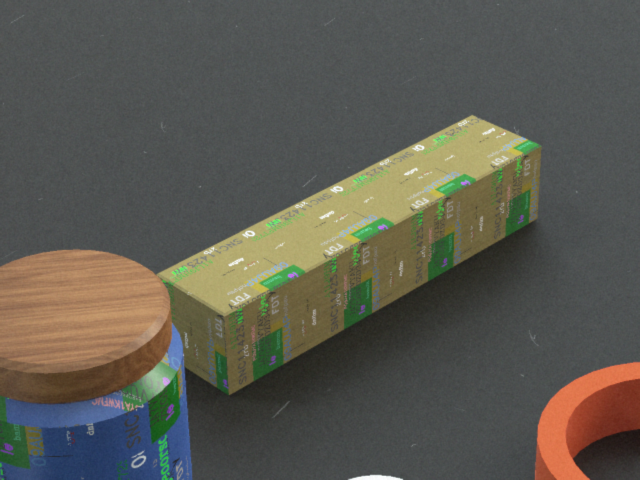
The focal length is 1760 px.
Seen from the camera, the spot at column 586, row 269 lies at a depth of 759 millimetres.
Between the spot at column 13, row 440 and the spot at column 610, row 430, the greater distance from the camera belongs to the spot at column 610, row 430.
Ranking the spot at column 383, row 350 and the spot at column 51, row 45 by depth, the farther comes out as the spot at column 51, row 45.
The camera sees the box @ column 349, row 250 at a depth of 705 millimetres.
